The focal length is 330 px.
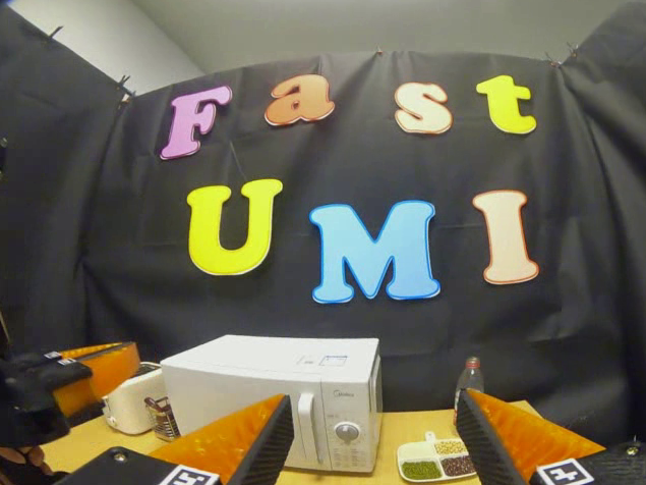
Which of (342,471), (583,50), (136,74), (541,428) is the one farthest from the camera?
(136,74)

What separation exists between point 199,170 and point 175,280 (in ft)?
1.308

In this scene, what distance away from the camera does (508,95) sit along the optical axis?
0.848m

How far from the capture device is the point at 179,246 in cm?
95.7

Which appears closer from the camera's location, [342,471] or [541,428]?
[541,428]

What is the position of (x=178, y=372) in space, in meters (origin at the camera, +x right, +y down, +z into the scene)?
(-0.281, 0.266, 0.526)

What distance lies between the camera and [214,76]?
40.90 inches

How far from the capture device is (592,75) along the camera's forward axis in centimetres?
64.5

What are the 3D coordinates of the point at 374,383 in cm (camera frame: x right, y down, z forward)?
(8.9, 29.5, 54.4)

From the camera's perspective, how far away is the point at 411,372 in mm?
788

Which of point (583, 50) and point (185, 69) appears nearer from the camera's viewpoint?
point (583, 50)

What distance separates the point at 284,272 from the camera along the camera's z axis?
2.938ft

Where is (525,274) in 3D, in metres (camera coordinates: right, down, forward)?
(0.552, 0.095, 0.765)

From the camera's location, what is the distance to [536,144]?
805 mm

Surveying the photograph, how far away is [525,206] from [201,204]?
0.965 m

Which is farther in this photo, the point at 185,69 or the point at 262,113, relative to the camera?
the point at 185,69

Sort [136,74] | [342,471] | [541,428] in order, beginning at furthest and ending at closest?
1. [136,74]
2. [342,471]
3. [541,428]

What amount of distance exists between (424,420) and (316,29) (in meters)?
2.626

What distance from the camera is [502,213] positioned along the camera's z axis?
2.648 ft

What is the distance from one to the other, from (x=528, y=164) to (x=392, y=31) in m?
1.794

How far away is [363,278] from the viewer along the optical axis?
856 mm

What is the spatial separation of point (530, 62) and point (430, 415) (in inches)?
53.64

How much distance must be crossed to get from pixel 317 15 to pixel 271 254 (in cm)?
203.5
